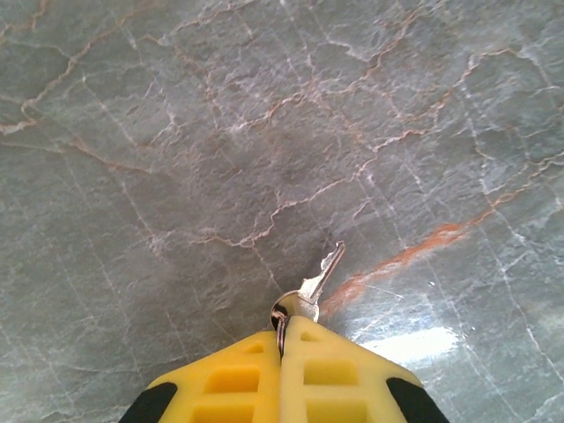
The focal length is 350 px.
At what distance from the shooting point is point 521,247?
0.338 ft

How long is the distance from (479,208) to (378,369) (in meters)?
0.062

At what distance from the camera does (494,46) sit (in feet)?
0.322

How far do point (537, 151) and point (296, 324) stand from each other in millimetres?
86

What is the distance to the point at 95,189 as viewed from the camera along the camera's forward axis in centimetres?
9.6

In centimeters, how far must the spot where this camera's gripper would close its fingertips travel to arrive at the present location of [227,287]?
2.1

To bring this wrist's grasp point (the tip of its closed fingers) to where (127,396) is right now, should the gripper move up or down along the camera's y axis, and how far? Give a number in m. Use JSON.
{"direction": "down", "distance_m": 0.019}

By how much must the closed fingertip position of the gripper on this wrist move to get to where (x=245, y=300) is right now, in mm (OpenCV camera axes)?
(-11, -9, 7)

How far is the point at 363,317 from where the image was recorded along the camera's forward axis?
0.336 feet

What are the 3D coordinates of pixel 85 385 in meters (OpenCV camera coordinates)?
(-0.056, 0.051, 0.100)

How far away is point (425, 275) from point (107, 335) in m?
0.095

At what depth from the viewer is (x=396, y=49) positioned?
9.7 cm

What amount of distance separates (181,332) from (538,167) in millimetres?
116

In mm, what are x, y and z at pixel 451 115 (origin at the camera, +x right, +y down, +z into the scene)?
(50, -28, 99)

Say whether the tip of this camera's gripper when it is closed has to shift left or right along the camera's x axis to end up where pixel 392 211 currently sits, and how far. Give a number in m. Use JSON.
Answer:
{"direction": "right", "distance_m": 0.032}

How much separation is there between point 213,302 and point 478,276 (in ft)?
0.260

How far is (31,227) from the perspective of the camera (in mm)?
96

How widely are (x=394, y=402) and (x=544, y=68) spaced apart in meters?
0.102

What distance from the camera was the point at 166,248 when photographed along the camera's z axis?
3.87 inches

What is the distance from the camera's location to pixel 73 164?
0.095 meters

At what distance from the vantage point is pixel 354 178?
0.326 feet

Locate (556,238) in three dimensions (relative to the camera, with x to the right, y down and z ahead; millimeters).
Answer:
(84, 8, 103)
